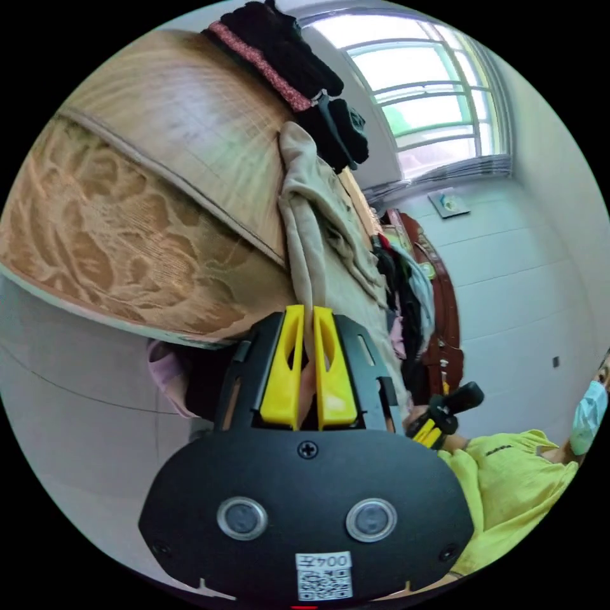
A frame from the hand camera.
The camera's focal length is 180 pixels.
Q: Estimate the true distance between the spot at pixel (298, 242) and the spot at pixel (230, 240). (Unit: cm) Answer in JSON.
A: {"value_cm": 8.7}
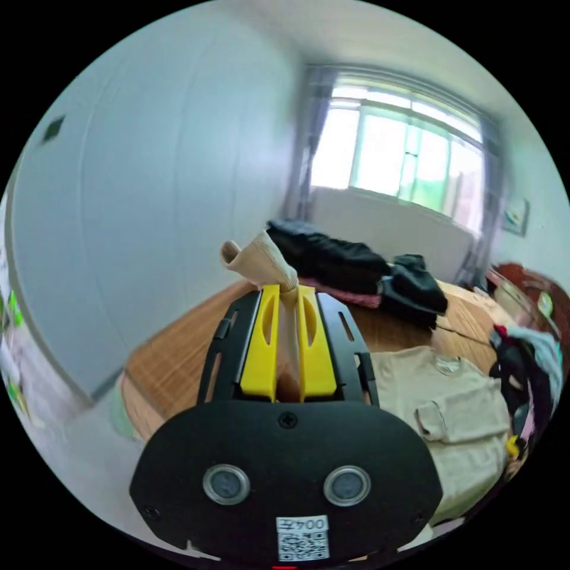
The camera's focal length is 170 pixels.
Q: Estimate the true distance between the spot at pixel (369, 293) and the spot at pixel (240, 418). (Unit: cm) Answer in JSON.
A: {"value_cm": 79.3}
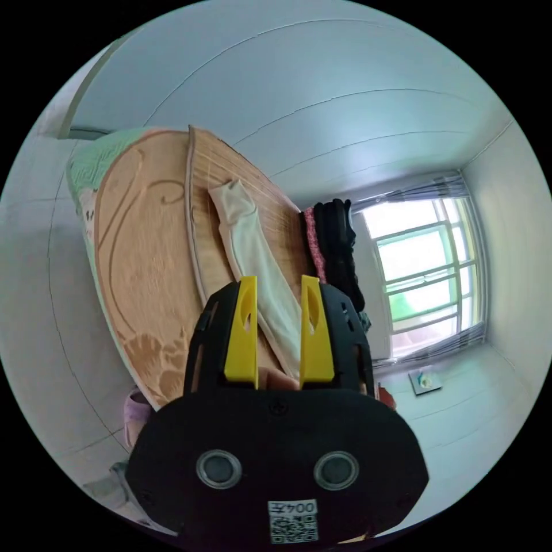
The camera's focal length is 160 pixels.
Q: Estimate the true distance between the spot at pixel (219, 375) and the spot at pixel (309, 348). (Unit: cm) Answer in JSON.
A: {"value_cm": 4.3}
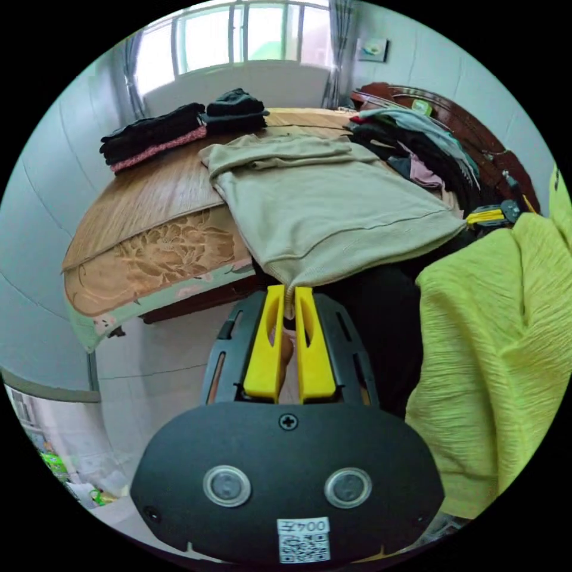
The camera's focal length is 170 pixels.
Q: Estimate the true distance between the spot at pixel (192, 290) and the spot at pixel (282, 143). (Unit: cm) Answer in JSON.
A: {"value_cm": 73.1}
